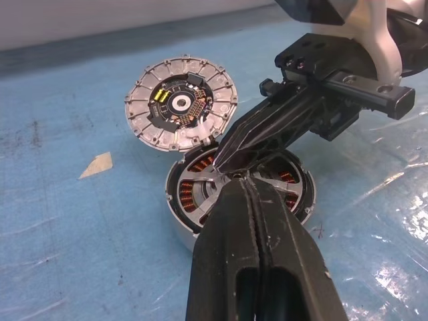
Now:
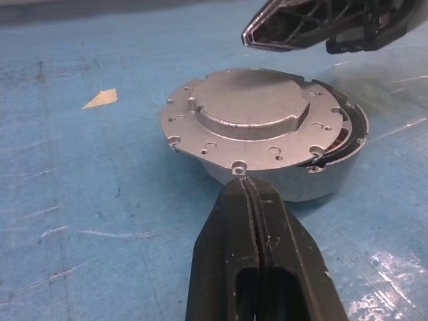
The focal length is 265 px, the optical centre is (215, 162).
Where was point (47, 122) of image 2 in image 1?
[47, 196]
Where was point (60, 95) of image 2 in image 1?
[57, 162]
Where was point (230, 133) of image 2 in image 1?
hidden
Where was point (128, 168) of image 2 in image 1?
[128, 249]
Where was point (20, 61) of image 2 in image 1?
[15, 122]
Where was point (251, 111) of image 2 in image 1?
hidden
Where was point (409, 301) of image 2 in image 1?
out of view
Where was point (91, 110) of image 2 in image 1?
[88, 180]
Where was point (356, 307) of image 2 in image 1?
out of view
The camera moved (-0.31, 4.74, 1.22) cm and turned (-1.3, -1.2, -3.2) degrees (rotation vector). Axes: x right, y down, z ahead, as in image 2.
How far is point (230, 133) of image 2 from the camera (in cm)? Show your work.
Same point in image 1: hidden, so can't triangulate
Depth: about 12.1 cm
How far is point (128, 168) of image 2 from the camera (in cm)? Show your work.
Same point in image 1: (128, 249)
Lens distortion: small
Corrected for the turn = (128, 249) rotated by (1.3, 1.2, 3.2) degrees = (130, 237)
Shift in y = 237 - 168 = 69 px
Pixels from centre = 237 - 162 = 75 px
Depth = (focal length * move down - pixels from centre * move ahead) / shift = (265 * 4.74 - 75 * 1.22) / 69 = (1256.1 - 91.5) / 69 = 1164.6 / 69 = 16.9 cm
